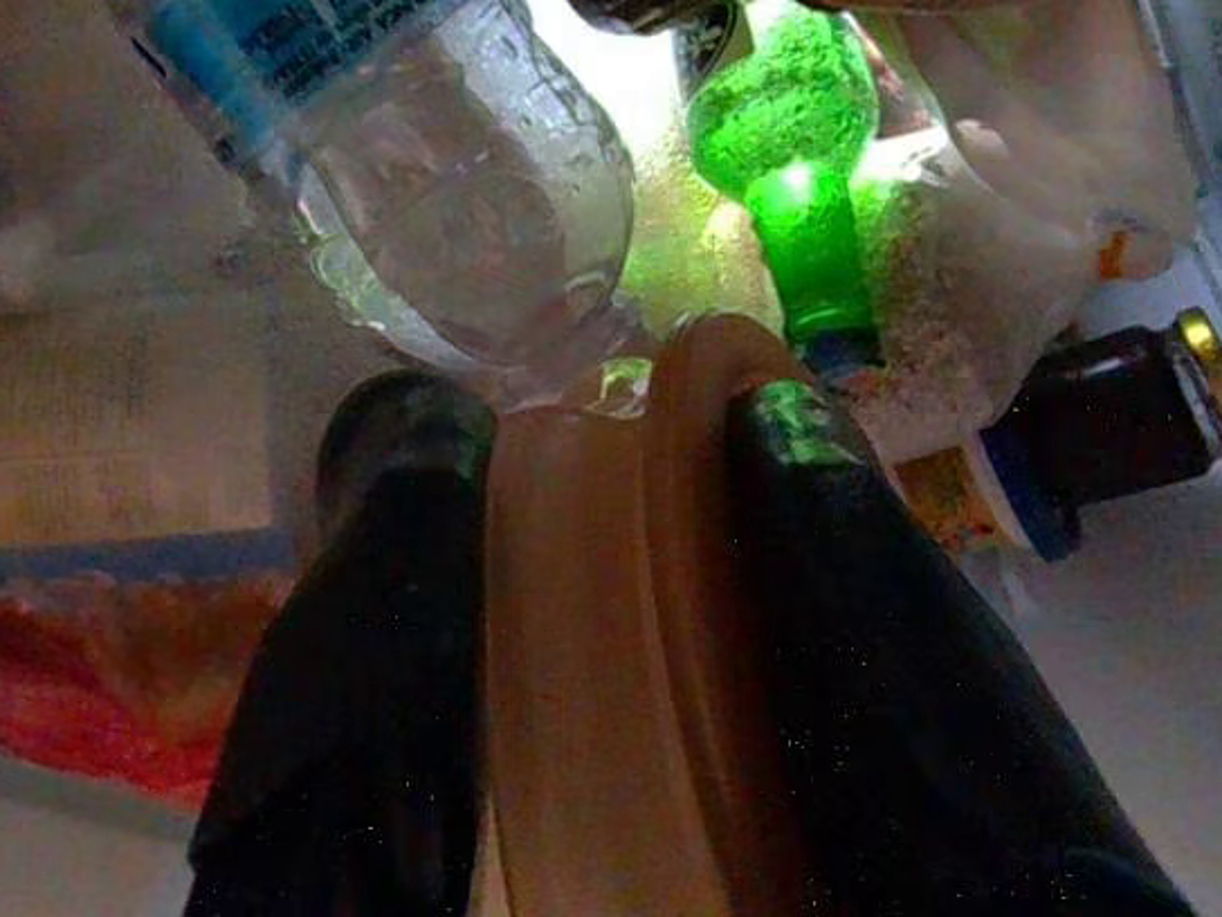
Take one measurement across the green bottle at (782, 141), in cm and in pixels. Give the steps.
Physical size ≈ 10.2 cm
Opposite edges: (781, 16), (784, 313)
Apparent size = √((784 − 781)² + (313 − 16)²) = 297 px
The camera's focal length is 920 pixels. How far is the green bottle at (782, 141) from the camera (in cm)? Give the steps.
Depth = focal length × physical size ÷ apparent size = 920 × 10.2 ÷ 297 = 31.6 cm
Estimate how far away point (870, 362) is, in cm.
31.4
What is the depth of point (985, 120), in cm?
29.4
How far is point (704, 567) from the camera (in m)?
0.07
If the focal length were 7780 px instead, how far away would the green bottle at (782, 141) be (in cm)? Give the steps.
Depth = focal length × physical size ÷ apparent size = 7780 × 10.2 ÷ 297 = 267.2 cm
